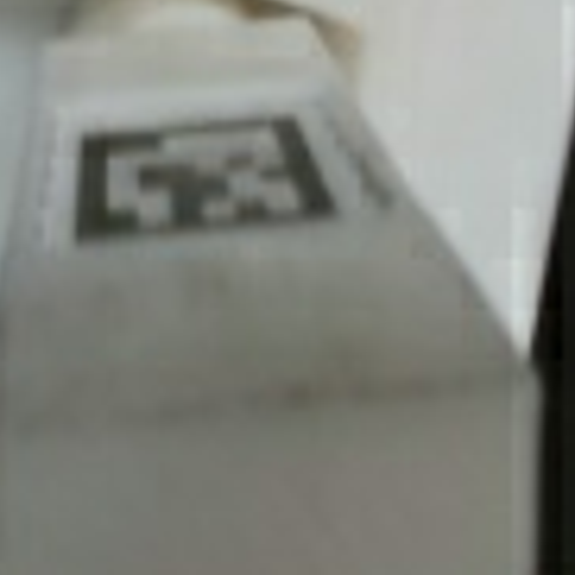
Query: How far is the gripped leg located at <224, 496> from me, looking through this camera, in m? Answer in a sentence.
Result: Looking through the camera, the gripped leg located at <224, 496> is about 0.06 m away.
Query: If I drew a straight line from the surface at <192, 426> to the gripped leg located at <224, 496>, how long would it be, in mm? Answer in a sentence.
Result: The gripped leg located at <224, 496> lies at a distance from the surface at <192, 426> of about 3 mm.
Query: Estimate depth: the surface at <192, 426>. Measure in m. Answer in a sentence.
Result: From the lens, the surface at <192, 426> is about 0.06 m away.
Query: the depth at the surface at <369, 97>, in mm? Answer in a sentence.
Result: The camera sees the surface at <369, 97> at a depth of 124 mm.
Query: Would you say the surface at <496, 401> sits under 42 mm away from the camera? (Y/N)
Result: N
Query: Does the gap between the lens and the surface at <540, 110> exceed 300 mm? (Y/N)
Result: N
